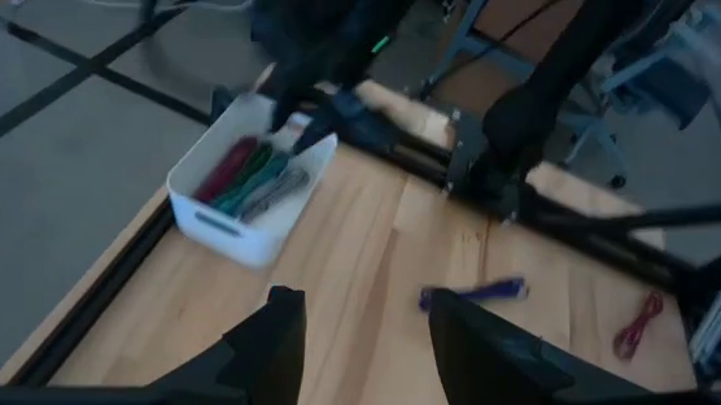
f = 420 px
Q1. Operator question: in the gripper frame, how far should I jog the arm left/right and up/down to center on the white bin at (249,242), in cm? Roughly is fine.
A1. To center the white bin at (249,242) on the tool axis, the gripper moves 10 cm left and 10 cm down.

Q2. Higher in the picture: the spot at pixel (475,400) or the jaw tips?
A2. The jaw tips are higher in the picture.

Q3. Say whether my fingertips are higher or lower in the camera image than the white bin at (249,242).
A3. In the camera image, the fingertips appear lower than the white bin at (249,242).

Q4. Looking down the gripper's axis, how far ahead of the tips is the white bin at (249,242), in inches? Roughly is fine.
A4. I'd say 13 in.

